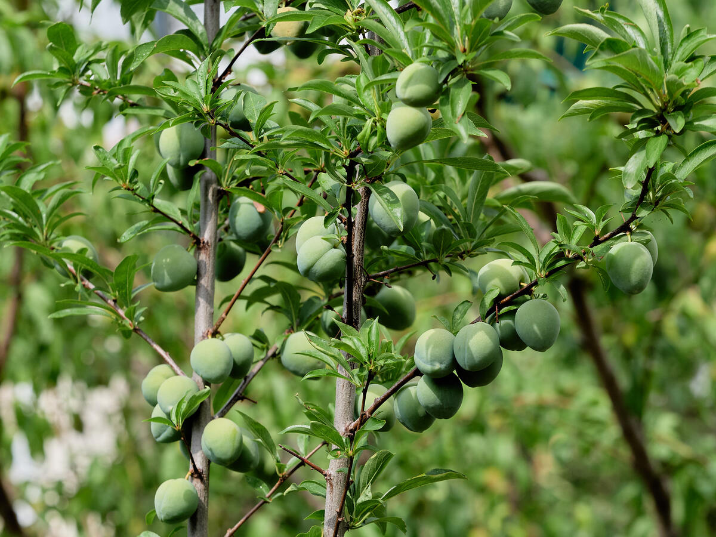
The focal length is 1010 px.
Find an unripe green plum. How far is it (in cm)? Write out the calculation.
Location: (405, 205)
Opposite edges: (380, 228), (413, 190)
Size in the image = √((413 - 380)² + (228 - 190)²) = 50 px
Physical size ≈ 3.5 cm
Depth = focal length × physical size / size in the image = 1010 × 3.5 / 50 = 70.7 cm
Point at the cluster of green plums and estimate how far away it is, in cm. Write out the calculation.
Location: (215, 432)
Opposite edges: (182, 519), (215, 338)
Size in the image = √((215 - 182)² + (519 - 338)²) = 184 px
Physical size ≈ 14.0 cm
Depth = focal length × physical size / size in the image = 1010 × 14.0 / 184 = 76.8 cm
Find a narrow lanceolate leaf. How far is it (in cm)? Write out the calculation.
Location: (422, 481)
Opposite edges: (380, 496), (463, 474)
Size in the image = √((463 - 380)² + (496 - 474)²) = 86 px
Physical size ≈ 6.0 cm
Depth = focal length × physical size / size in the image = 1010 × 6.0 / 86 = 70.5 cm
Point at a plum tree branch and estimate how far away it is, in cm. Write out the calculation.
Location: (127, 320)
Opposite edges: (65, 264), (185, 376)
Size in the image = √((185 - 65)² + (376 - 264)²) = 164 px
Physical size ≈ 13.2 cm
Depth = focal length × physical size / size in the image = 1010 × 13.2 / 164 = 81.3 cm
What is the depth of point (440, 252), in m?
0.775
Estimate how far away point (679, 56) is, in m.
0.645
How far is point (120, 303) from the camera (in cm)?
83.6
